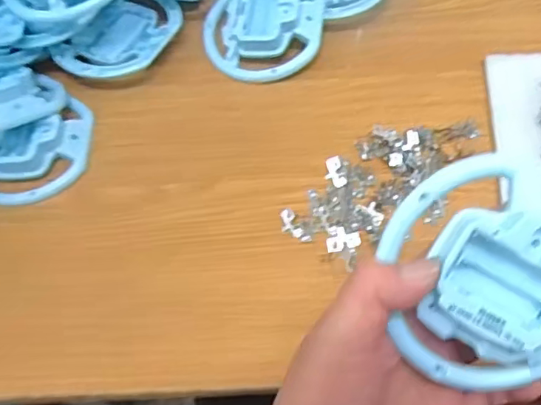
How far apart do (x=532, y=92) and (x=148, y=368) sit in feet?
1.115

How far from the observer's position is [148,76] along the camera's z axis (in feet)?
1.555

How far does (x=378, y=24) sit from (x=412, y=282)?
1.084 ft

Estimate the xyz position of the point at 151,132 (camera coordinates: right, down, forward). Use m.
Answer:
(-0.087, -0.051, 0.434)

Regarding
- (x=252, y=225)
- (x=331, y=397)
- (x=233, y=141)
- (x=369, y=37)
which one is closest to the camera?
(x=331, y=397)

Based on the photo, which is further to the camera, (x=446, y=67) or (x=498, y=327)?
(x=446, y=67)

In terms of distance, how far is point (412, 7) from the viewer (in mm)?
488

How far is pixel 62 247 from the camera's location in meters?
0.394

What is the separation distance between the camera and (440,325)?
0.221m

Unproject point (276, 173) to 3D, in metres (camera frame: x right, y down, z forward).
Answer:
(0.006, -0.020, 0.413)

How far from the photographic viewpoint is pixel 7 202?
41.7 cm

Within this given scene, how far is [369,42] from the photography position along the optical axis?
0.472 metres

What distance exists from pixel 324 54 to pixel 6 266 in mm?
293

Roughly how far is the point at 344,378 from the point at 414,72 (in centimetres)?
31.6

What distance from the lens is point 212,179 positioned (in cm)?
40.9

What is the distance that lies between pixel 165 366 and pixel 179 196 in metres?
0.123

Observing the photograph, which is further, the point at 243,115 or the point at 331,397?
the point at 243,115

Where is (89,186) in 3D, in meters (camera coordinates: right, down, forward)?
(-0.129, -0.010, 0.416)

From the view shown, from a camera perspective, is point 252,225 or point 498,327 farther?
point 252,225

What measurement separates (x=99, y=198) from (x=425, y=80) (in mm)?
270

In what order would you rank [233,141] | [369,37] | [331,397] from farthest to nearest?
[369,37] > [233,141] > [331,397]

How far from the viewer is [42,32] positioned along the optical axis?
0.466 metres

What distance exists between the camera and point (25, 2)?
467 millimetres
